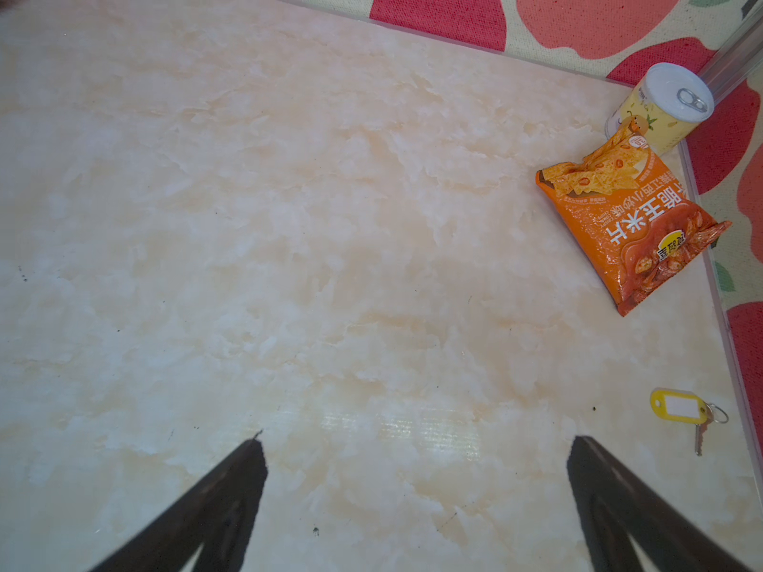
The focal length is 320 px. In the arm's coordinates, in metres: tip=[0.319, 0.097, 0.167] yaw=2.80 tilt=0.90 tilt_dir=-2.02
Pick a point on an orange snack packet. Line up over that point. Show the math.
Orange snack packet: at (639, 227)
Spot straight below the gripper: (387, 438)
Error right in the image: about 0.221 m
Error up in the image: about 0.159 m
Image right, in the arm's axes = (cos(yaw), sin(yaw)) = (cos(2.80), sin(2.80)) = (-0.942, 0.335)
Image up, in the arm's axes = (-sin(yaw), cos(yaw)) = (-0.335, -0.942)
Move = error right * image right + error up * image up = 0.221 * (-0.942, 0.335) + 0.159 * (-0.335, -0.942) = (-0.261, -0.076) m
New position = tip + move = (0.319, 0.097) + (-0.261, -0.076) = (0.058, 0.021) m
Length of the move = sqrt((-0.261)^2 + (-0.076)^2) = 0.272 m
Lined up before moving (within 0.02 m)? 0.272 >= 0.02, so no
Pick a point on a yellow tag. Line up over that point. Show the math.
Yellow tag: at (677, 406)
Spot straight below the gripper: (387, 438)
Error right in the image: about 0.246 m
Error up in the image: about 0.019 m
Image right, in the arm's axes = (cos(yaw), sin(yaw)) = (cos(2.80), sin(2.80)) = (-0.942, 0.335)
Image up, in the arm's axes = (-sin(yaw), cos(yaw)) = (-0.335, -0.942)
Move = error right * image right + error up * image up = 0.246 * (-0.942, 0.335) + 0.019 * (-0.335, -0.942) = (-0.238, 0.065) m
New position = tip + move = (0.319, 0.097) + (-0.238, 0.065) = (0.081, 0.162) m
Length of the move = sqrt((-0.238)^2 + 0.065^2) = 0.247 m
Lined up before moving (within 0.02 m)? 0.247 >= 0.02, so no
